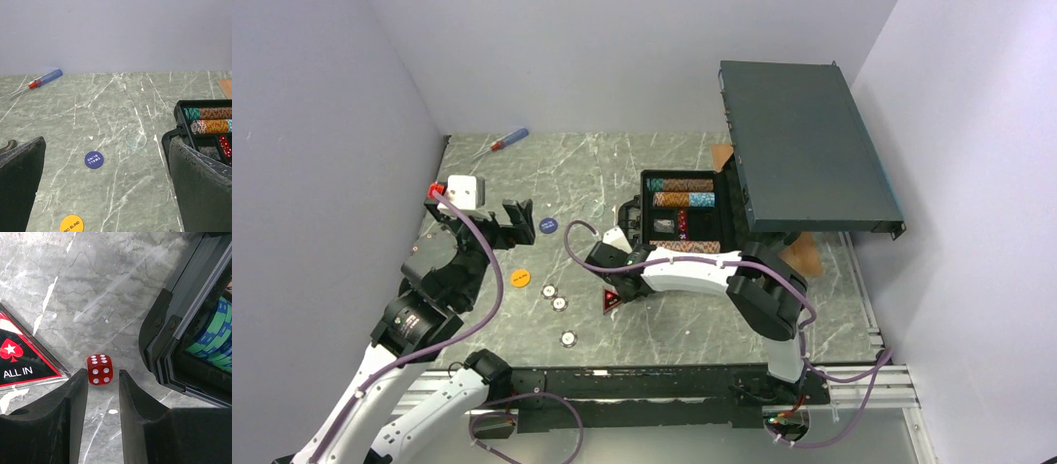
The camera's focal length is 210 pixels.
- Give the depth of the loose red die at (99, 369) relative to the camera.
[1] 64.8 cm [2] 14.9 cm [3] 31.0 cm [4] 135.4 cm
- 2
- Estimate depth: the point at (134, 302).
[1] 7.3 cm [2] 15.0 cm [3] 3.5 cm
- 2
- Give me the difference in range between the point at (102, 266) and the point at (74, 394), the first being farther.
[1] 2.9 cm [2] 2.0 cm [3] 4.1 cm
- 3
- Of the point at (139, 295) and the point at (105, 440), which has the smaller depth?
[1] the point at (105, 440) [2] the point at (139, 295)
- 2
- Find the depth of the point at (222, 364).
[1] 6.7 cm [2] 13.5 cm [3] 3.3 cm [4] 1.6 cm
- 2
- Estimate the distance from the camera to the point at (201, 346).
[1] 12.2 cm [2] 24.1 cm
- 1
